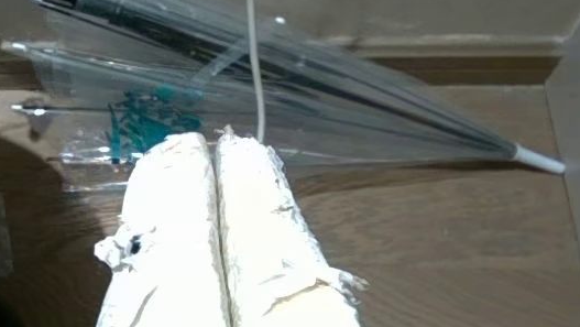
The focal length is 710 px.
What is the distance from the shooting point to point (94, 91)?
76.7cm

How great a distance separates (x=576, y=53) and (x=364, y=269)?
0.315 meters

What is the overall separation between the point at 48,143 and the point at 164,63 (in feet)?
0.601

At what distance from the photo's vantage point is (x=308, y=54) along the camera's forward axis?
741 millimetres

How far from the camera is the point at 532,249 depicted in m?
0.782

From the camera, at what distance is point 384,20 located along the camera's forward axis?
80.1 centimetres

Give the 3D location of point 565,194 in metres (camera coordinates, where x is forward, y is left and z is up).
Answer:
(0.813, -0.281, -0.034)

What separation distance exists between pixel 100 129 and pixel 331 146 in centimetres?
26.0

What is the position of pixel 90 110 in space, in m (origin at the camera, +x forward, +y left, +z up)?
(0.795, 0.229, 0.061)

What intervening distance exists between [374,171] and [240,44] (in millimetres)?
214

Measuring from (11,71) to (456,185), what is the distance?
1.707ft

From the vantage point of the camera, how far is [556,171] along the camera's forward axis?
2.700 ft

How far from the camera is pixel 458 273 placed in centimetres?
76.5

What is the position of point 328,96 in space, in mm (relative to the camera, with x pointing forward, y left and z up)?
(759, -35, 68)

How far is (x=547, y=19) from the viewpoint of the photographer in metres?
0.810

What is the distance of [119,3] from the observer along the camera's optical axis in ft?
2.233

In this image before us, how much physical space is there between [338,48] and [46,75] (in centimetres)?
32.2

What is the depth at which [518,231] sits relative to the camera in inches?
31.10
